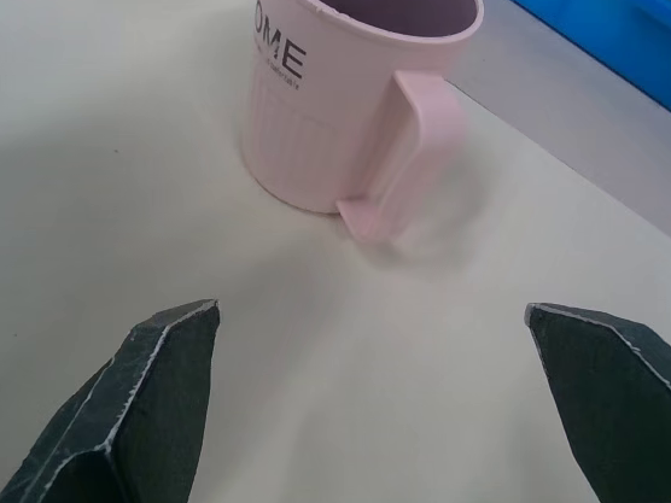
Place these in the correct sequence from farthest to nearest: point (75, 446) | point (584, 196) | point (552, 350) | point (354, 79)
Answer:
point (584, 196) > point (354, 79) > point (552, 350) > point (75, 446)

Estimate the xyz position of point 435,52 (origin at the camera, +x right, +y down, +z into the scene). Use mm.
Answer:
(32, -63, 152)

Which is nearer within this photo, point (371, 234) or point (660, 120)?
point (371, 234)

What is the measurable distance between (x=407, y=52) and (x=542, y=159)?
18.0 centimetres

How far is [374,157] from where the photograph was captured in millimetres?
188

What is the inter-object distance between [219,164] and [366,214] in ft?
0.244

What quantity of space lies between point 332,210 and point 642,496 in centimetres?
16.9

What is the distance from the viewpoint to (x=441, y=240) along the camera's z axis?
0.234 m

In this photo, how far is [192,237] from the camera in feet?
0.664

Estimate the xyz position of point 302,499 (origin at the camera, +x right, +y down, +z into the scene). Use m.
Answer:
(-0.011, 0.083, 0.155)

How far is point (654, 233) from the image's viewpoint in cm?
29.0

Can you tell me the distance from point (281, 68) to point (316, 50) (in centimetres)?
1.9

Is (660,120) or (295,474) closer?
(295,474)

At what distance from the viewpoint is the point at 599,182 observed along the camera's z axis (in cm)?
30.0

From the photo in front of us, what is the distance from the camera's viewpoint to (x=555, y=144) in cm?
30.9

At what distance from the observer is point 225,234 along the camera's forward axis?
8.14 inches

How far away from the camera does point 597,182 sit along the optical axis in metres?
0.300

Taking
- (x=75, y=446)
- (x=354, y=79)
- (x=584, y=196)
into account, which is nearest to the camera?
(x=75, y=446)

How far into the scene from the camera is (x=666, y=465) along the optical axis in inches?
2.46

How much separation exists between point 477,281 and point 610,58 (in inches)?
10.70

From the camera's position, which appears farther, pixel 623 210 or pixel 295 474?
pixel 623 210

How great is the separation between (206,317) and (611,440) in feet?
0.240

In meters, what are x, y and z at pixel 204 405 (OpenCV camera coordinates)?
(-0.025, 0.029, 0.088)
